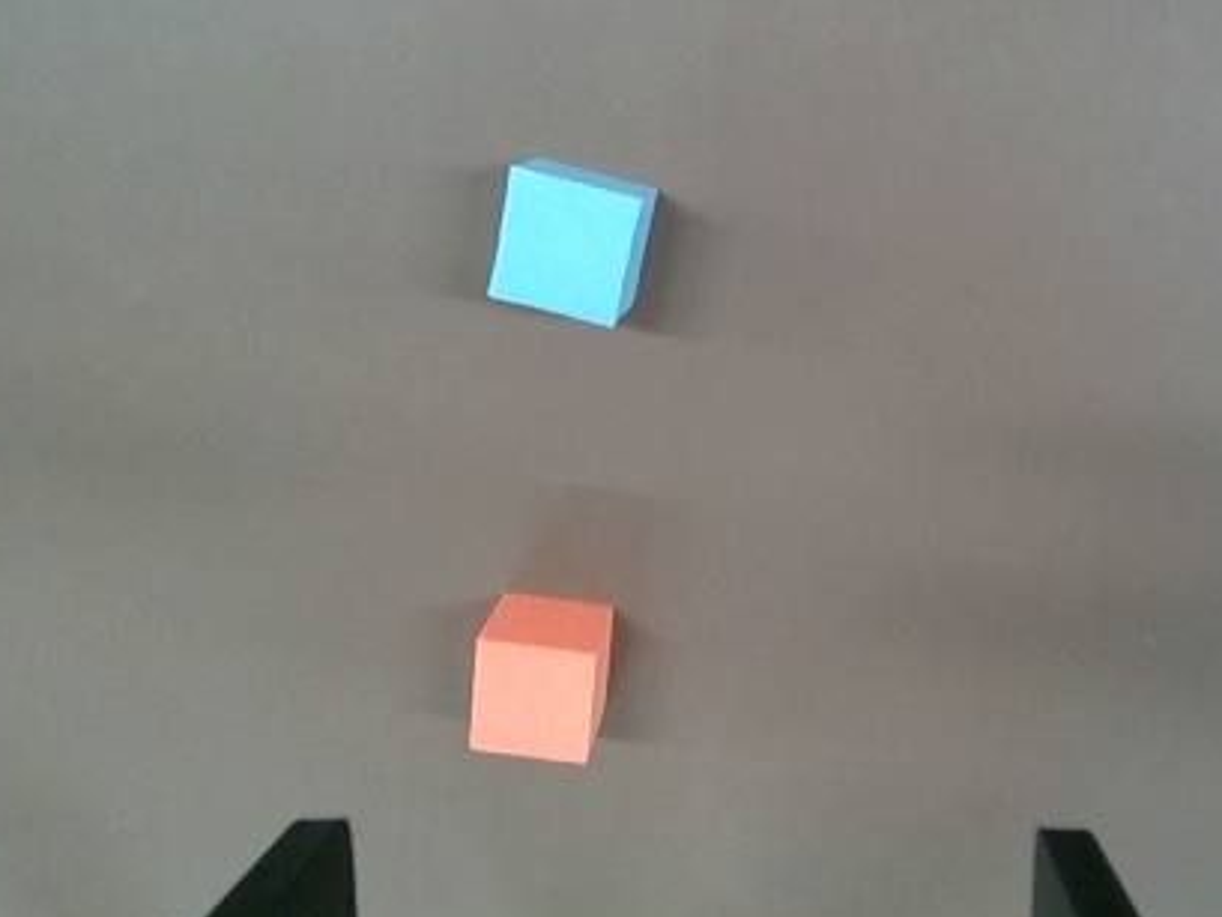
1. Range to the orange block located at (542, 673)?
approximately 0.575 m
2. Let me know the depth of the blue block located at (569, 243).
approximately 0.512 m
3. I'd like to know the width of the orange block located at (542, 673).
approximately 0.067 m
